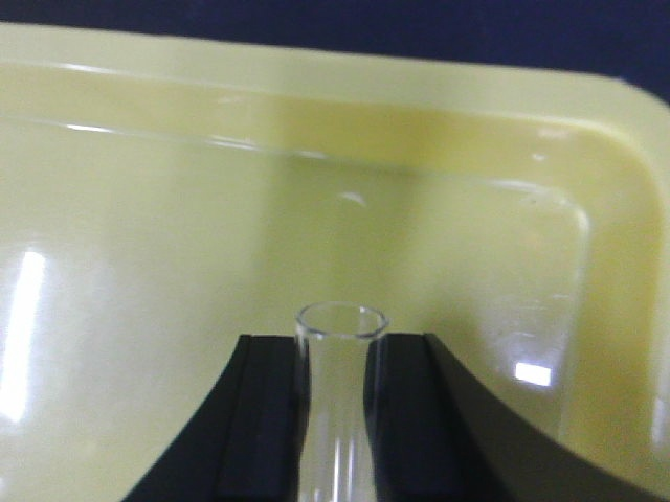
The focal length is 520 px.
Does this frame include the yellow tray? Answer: Yep
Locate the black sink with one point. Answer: I can't tell, because I don't see any black sink.
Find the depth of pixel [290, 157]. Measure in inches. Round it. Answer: 7 inches
